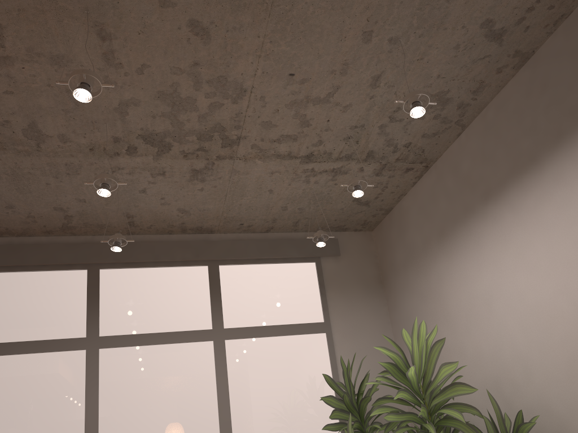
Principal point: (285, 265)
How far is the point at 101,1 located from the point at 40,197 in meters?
1.89

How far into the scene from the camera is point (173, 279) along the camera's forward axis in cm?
438

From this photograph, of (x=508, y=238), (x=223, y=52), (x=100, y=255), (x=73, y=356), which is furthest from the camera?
(x=100, y=255)

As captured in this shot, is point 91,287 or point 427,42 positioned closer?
point 427,42

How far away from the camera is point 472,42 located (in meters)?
2.69

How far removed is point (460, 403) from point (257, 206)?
227cm

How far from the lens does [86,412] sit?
12.6ft

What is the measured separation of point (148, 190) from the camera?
3.76 m

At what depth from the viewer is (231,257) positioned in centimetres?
453

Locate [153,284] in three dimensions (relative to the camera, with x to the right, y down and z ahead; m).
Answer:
(-1.15, 0.17, 4.32)

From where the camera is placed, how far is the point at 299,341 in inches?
174

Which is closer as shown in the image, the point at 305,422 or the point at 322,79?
the point at 322,79

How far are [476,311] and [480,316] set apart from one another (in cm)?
5

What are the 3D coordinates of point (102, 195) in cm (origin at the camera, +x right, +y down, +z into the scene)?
(-103, -39, 282)

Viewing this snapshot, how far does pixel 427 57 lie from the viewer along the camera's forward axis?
2.76 metres

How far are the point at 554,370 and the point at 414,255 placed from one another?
1662mm

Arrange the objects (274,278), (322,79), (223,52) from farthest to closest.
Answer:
(274,278), (322,79), (223,52)

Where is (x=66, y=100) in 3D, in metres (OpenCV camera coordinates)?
(-1.20, -0.91, 2.74)

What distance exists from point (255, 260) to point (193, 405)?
1.40 metres

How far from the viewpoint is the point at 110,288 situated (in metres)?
4.23

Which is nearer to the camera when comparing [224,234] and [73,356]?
[73,356]

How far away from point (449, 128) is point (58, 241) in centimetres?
328

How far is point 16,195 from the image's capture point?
3.59m
